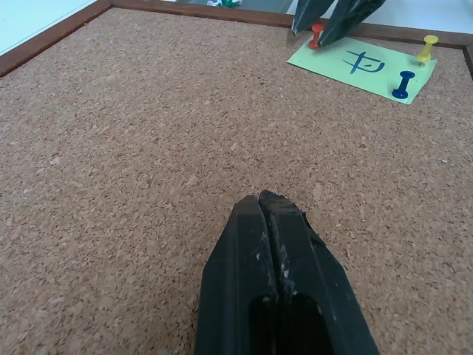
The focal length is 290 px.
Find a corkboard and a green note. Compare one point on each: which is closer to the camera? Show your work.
Corkboard: pixel (147, 147), depth ≈ 12.8 cm
Green note: pixel (363, 66), depth ≈ 17.0 cm
Compare the depths: 12.8 < 17.0
Answer: corkboard
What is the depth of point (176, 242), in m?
0.10
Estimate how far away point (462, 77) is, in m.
0.16
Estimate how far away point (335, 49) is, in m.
0.18
